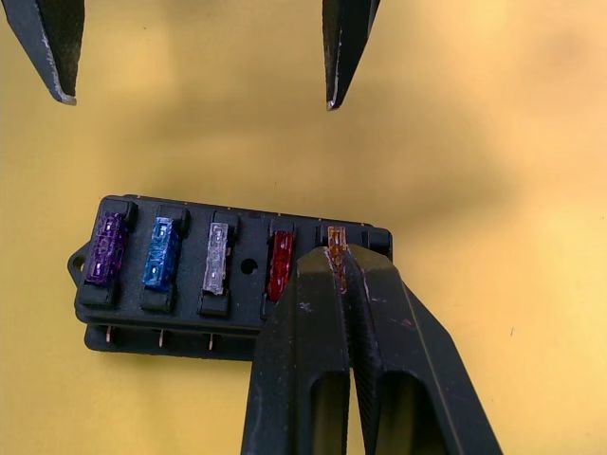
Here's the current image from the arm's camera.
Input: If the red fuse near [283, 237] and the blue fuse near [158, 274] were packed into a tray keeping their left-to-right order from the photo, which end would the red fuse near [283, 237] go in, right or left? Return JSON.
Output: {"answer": "right"}
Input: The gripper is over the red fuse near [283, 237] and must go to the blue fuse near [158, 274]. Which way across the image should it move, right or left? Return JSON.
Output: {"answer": "left"}
